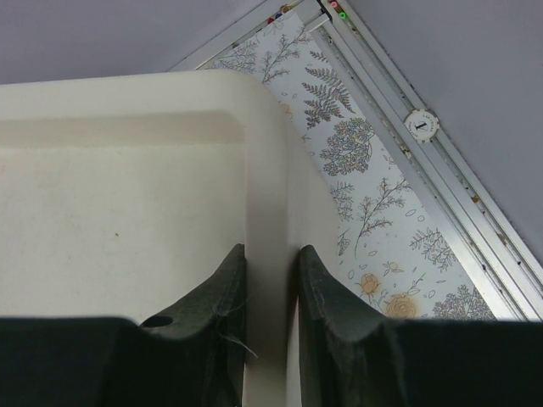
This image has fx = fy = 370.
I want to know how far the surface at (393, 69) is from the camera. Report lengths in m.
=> 0.424 metres.
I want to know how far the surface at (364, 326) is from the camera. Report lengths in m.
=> 0.069 metres.
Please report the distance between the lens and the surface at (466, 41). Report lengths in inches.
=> 14.7 inches.
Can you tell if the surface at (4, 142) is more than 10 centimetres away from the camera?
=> Yes.
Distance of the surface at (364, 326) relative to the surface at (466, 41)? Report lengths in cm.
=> 40.3 centimetres.
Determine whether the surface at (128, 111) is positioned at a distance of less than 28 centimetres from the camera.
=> Yes.
